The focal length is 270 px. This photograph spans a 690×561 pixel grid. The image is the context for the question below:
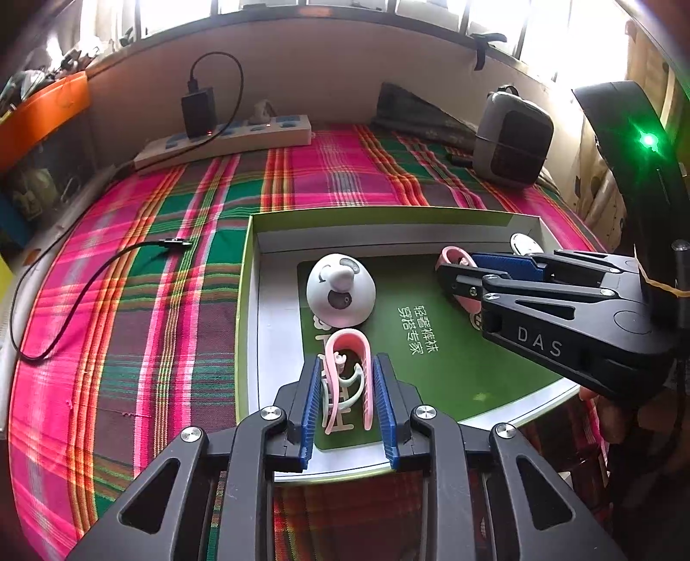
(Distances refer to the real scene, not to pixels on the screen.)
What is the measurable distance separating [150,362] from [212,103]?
335 mm

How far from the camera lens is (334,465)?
0.10 meters

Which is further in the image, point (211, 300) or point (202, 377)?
point (211, 300)

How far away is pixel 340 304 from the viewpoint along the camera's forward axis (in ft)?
0.46

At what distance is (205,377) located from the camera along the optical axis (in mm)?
125

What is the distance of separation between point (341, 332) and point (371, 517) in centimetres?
9.3

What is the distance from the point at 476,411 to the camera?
0.12 metres

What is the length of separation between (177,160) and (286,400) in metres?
0.35

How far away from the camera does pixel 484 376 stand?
0.14 m

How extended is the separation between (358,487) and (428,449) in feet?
0.20

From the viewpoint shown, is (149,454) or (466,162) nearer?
(149,454)

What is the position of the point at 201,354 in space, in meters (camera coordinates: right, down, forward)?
(-0.082, 0.034, 0.133)

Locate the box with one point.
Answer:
(255, 328)

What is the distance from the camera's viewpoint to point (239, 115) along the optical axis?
0.33 m

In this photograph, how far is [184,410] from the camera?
11.2 centimetres

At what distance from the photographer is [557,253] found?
13.2 cm

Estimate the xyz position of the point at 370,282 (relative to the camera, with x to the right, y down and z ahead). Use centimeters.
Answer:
(1.5, -0.6, 15.5)

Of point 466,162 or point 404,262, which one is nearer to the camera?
point 404,262
